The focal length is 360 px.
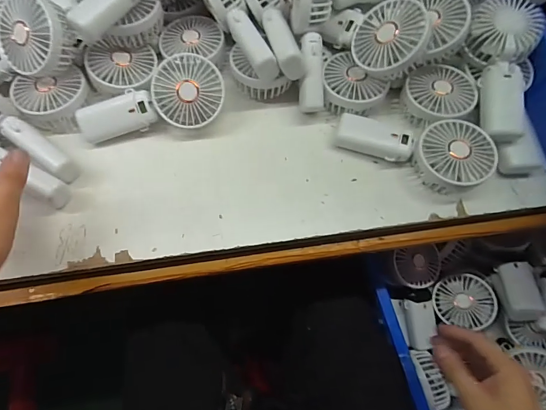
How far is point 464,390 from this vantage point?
38.8 centimetres

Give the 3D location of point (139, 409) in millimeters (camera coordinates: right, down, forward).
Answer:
(-189, 286, 497)

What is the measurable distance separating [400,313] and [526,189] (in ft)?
0.92

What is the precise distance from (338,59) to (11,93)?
0.42 m

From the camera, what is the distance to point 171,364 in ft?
1.68

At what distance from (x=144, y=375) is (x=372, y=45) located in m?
0.54

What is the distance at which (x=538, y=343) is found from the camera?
587mm

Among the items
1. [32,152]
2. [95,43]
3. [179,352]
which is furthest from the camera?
[179,352]

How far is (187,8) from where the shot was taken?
0.49 m

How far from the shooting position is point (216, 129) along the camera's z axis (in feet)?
1.51

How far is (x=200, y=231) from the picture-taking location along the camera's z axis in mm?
412

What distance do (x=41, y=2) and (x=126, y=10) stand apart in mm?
88

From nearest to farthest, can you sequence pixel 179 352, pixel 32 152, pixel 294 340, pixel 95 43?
1. pixel 32 152
2. pixel 95 43
3. pixel 179 352
4. pixel 294 340

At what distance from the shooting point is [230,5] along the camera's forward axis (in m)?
0.44

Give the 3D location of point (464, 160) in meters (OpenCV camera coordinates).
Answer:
(0.219, -0.052, 0.423)

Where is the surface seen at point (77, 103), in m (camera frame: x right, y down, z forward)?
(-0.242, -0.126, 0.423)

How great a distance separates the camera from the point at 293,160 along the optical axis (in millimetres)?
454

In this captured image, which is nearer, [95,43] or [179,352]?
[95,43]

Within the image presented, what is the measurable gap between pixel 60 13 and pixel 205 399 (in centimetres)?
51.1

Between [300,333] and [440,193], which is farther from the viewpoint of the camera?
[300,333]

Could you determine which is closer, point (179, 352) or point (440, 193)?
point (440, 193)

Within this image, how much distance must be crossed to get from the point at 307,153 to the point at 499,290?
42.0 centimetres

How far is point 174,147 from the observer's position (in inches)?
17.63
